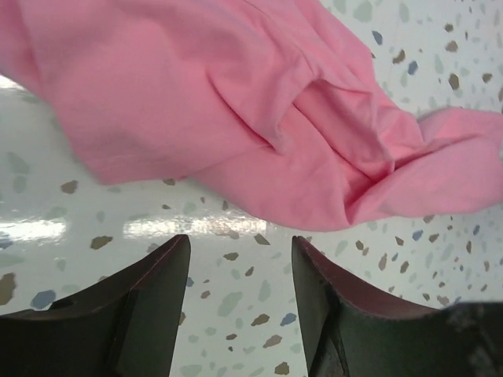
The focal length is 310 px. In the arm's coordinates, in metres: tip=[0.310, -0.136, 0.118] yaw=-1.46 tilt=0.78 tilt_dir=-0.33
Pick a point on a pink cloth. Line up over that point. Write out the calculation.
Pink cloth: pixel (252, 97)
Going straight down, the gripper lands at: (192, 202)
Gap right in the picture ≈ 0.043 m
Gap up in the picture ≈ 0.082 m
Picture right, in the arm's axes = (cos(yaw), sin(yaw)) = (cos(-1.46), sin(-1.46)) = (0.111, -0.994)
Picture up, in the arm's axes = (-sin(yaw), cos(yaw)) = (0.994, 0.111)
Move = gap right * picture right + gap up * picture up = 0.043 * (0.111, -0.994) + 0.082 * (0.994, 0.111) = (0.086, -0.034) m
Goal = tip + move = (0.310, -0.136) + (0.086, -0.034) = (0.396, -0.170) m
Distance to move = sqrt(0.086^2 + (-0.034)^2) = 0.092 m
Lined up before moving (within 0.02 m)? 0.092 >= 0.02, so no
